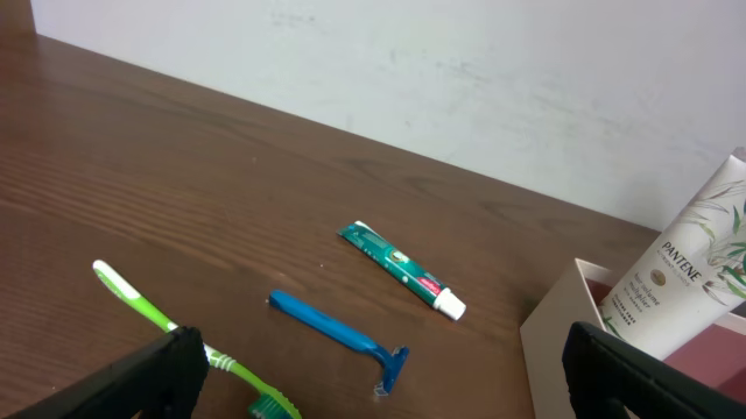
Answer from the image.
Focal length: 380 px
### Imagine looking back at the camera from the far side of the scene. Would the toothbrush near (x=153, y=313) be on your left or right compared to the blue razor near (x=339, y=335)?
right

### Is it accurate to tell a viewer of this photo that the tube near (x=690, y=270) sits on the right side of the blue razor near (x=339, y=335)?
yes

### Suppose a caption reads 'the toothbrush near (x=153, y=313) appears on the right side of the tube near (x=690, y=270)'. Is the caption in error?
yes

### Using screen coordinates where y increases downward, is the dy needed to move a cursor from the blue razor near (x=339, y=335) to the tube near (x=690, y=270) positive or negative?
negative

